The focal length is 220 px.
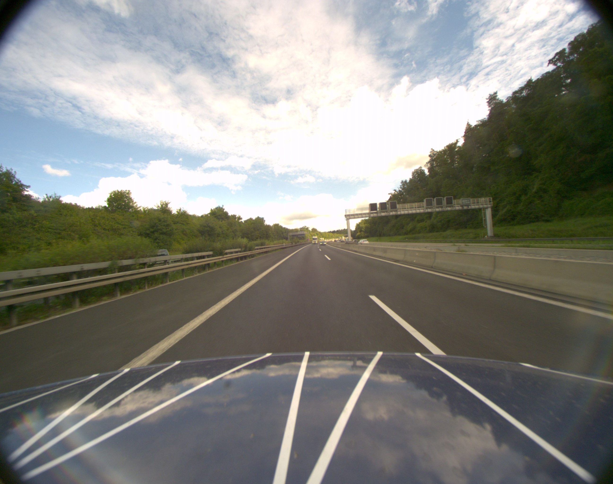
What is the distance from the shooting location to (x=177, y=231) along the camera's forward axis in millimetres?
42567

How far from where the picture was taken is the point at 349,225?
42161mm

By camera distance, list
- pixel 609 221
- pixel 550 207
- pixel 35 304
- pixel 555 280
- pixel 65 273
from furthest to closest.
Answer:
pixel 550 207 → pixel 609 221 → pixel 65 273 → pixel 555 280 → pixel 35 304

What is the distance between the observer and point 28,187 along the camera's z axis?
27360 millimetres

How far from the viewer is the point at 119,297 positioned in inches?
309

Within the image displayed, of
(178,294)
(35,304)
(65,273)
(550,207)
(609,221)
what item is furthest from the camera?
(550,207)

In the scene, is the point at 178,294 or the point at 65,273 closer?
the point at 65,273

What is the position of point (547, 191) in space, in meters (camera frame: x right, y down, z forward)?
(46.45, -10.17, 41.69)

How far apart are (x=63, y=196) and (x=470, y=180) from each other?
340ft

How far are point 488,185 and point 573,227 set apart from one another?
139 ft

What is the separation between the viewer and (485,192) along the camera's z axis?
58.2 metres

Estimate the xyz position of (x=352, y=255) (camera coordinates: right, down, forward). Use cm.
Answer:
(456, 116, 2184)

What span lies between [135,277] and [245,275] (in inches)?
177

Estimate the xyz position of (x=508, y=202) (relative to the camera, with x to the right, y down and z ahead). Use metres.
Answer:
(47.53, -9.89, 50.92)

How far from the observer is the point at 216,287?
8.41 metres

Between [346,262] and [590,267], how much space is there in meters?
11.0

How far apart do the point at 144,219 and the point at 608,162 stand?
85104 mm

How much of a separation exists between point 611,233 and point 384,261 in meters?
33.0

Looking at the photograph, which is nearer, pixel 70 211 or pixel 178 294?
pixel 178 294

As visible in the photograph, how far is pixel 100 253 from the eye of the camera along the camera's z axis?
7.05m

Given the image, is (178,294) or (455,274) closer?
(178,294)

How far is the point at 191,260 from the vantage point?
14.2 metres

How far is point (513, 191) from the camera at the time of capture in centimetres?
4927
